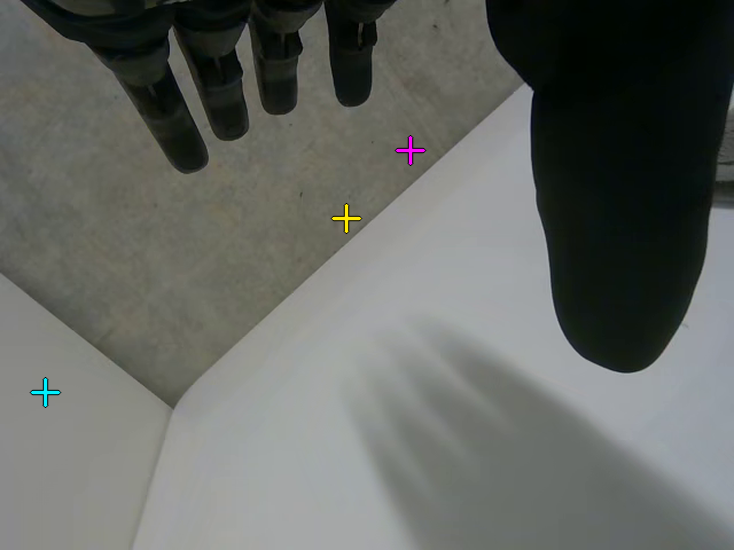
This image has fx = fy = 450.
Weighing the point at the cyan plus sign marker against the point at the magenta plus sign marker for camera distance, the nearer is the point at the cyan plus sign marker.
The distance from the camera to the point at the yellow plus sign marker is 68.3cm.
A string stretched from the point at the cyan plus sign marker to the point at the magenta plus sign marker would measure 55.8cm.
